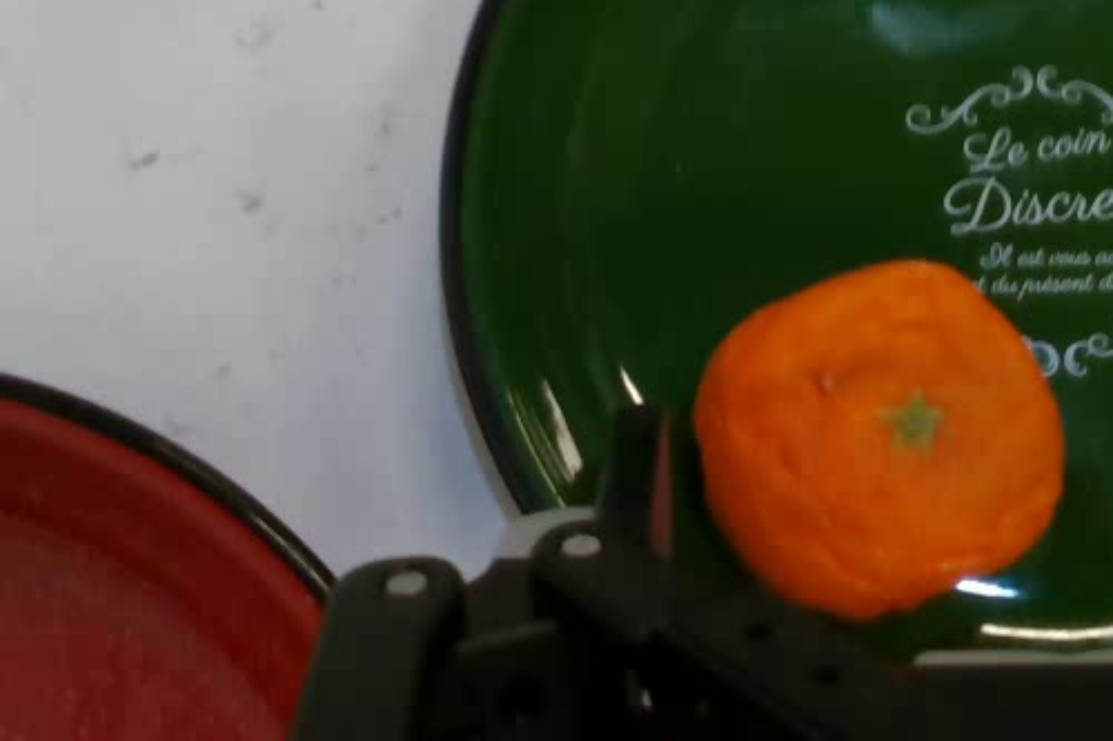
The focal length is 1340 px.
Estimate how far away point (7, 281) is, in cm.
27.4
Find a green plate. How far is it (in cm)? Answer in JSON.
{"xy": [668, 116], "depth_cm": 27.7}
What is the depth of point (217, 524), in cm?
22.6
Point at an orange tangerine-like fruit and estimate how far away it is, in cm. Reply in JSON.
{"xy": [882, 437], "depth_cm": 21.4}
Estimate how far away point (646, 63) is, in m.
0.28
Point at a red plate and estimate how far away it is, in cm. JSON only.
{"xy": [114, 561], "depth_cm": 24.2}
